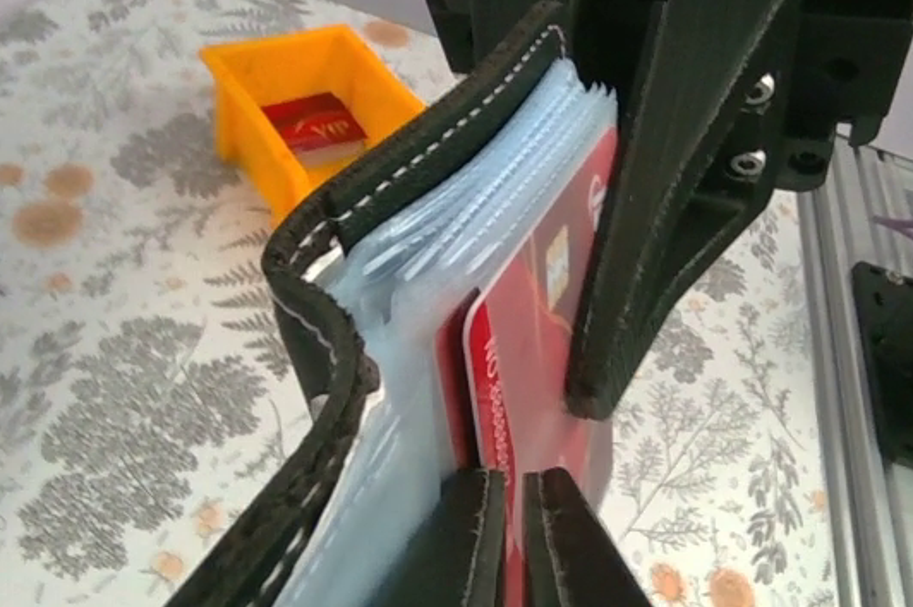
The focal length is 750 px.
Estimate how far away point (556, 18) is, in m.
0.115
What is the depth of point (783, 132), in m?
0.161
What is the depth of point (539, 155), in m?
0.102
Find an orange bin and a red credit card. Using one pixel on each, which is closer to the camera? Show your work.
Orange bin: at (272, 71), depth: about 55.8 cm
Red credit card: at (534, 439), depth: about 11.1 cm
Compare the depths: 11.1 < 55.8
Closer: red credit card
